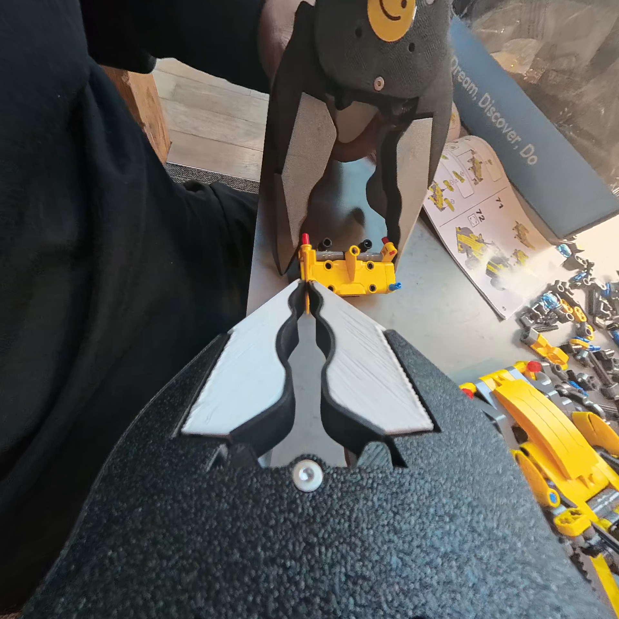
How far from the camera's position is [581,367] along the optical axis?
23.2 cm

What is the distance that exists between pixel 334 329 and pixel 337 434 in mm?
37

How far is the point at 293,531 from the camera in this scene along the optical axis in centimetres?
4.4

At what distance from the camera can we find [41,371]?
0.099 metres

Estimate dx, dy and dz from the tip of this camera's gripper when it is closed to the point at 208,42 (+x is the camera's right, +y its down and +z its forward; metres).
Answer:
(-0.078, -0.194, 0.049)

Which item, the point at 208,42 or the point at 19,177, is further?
the point at 208,42

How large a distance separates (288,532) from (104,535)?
3.3 cm

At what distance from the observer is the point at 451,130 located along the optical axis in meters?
0.285

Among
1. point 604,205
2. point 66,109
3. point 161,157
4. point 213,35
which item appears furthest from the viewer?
point 161,157

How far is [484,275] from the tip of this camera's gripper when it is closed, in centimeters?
18.3

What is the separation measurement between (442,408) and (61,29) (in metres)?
0.219

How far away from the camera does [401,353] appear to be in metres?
0.087

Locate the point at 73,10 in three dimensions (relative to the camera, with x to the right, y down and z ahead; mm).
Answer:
(-114, -145, 126)

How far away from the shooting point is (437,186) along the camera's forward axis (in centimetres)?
24.4

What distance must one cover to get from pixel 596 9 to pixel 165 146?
43.20 inches

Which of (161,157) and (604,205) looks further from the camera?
(161,157)

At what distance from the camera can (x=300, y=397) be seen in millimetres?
164

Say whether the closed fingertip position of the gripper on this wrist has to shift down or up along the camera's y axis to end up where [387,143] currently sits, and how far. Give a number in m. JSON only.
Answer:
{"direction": "up", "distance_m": 0.091}

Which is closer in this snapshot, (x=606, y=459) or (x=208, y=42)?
(x=606, y=459)

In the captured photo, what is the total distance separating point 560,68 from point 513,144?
75 millimetres

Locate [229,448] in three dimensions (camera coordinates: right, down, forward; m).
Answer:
(-0.019, 0.033, 0.061)

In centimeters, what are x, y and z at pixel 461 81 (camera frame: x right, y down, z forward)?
(17.1, -25.6, 29.2)

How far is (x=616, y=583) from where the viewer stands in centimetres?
12.6

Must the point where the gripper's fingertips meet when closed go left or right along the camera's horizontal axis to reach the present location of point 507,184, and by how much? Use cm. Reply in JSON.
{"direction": "right", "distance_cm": 21.3}

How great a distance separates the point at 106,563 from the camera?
4.1cm

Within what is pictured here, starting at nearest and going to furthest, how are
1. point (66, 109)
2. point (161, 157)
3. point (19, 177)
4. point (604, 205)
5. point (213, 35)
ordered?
1. point (19, 177)
2. point (66, 109)
3. point (213, 35)
4. point (604, 205)
5. point (161, 157)

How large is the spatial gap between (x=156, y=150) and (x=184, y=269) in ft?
3.124
